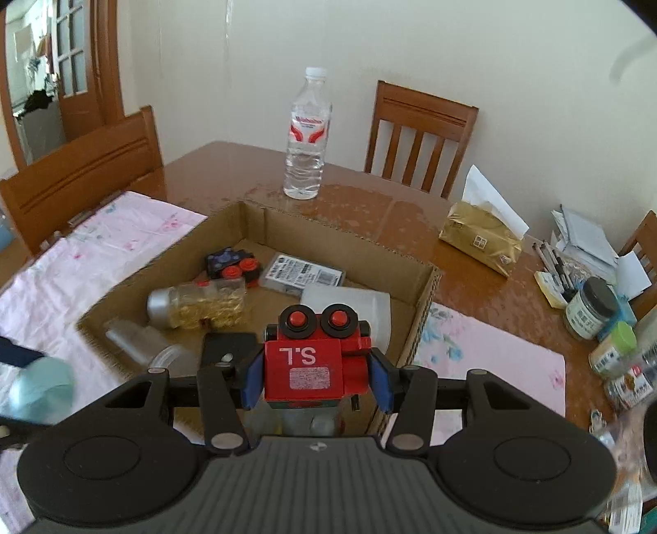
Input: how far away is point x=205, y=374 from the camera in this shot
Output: 8.9 cm.
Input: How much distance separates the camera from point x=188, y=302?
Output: 25.8 cm.
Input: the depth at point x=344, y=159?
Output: 125.6 cm.
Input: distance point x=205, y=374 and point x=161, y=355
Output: 15.1 cm.
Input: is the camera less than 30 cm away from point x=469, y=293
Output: No.
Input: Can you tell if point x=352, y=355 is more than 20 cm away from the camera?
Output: No.
